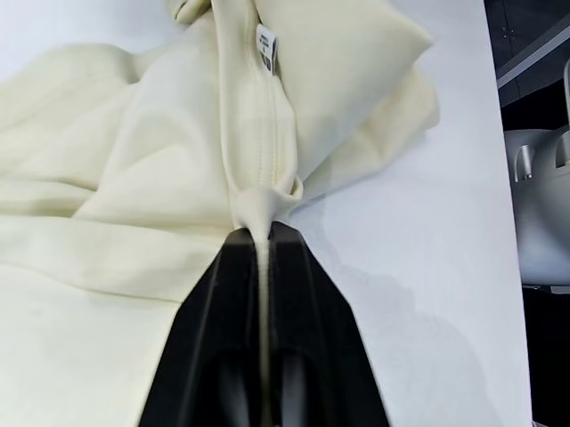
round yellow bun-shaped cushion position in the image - Not in frame
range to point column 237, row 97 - 10.7 centimeters
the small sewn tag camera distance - 10.9 centimeters
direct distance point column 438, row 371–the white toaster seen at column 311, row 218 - No white toaster in view
